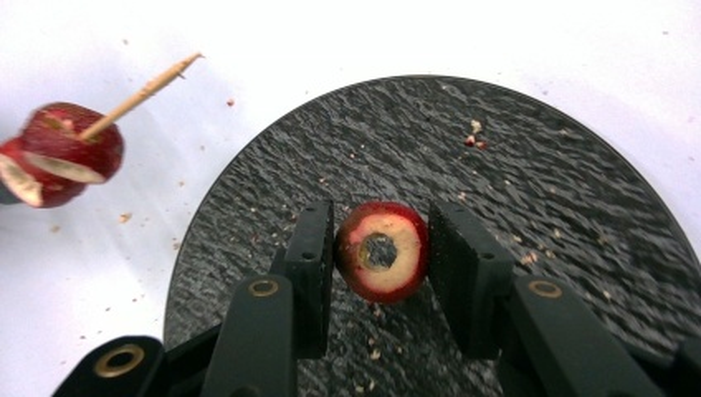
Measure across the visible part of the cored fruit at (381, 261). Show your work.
True size ≈ 2.7 cm
Opposite edges: (381, 202), (381, 301)
Size in the image = 301 - 202 = 99 px
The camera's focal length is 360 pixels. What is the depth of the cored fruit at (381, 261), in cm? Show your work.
Distance = focal length × true size / size in the image = 360 × 2.7 / 99 = 9.8 cm
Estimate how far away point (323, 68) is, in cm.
21.0
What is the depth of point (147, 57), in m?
0.24
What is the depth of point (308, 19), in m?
0.22
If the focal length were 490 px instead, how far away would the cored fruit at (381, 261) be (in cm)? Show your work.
Distance = focal length × true size / size in the image = 490 × 2.7 / 99 = 13.4 cm
